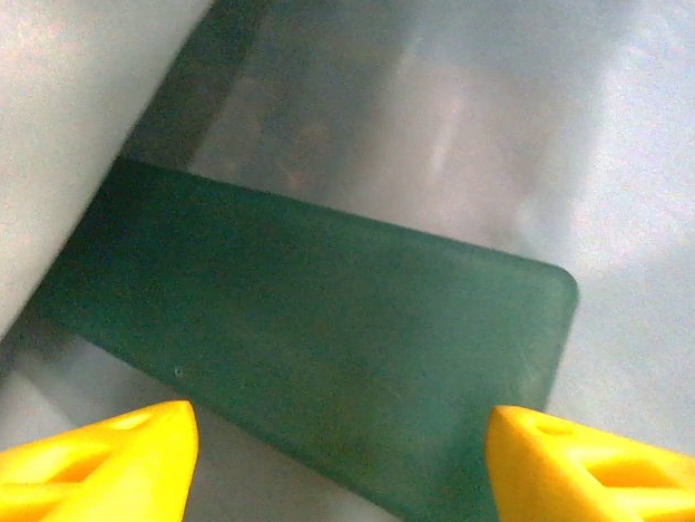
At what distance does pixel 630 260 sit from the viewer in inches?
4.37

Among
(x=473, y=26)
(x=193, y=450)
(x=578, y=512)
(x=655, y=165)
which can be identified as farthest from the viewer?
(x=473, y=26)

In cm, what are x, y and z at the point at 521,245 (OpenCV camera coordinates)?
(4.8, -0.4, 12.2)

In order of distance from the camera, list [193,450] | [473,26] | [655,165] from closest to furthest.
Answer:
[193,450]
[655,165]
[473,26]

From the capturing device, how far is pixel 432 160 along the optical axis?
0.137m

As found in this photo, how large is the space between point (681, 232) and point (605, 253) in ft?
0.056

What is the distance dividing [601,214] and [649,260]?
16 mm

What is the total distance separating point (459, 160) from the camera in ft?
0.440

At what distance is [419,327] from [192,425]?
59 mm

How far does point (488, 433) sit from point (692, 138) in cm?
9.0

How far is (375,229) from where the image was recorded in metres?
0.124

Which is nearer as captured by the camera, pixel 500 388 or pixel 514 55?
pixel 500 388

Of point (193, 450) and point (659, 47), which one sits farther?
point (659, 47)

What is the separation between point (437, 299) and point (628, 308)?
0.153ft

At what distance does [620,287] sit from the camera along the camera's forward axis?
0.111 metres

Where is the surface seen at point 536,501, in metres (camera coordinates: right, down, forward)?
(0.031, 0.040, 0.072)

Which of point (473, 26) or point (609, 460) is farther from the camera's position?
point (473, 26)

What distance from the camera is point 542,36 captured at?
0.132m

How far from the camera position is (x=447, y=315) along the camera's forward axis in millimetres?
112

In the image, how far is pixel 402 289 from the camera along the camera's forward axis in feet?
0.385

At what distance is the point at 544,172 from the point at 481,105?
0.029 metres

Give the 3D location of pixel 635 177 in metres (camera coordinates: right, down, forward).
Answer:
(0.075, -0.021, 0.115)

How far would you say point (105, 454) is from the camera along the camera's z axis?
0.228ft
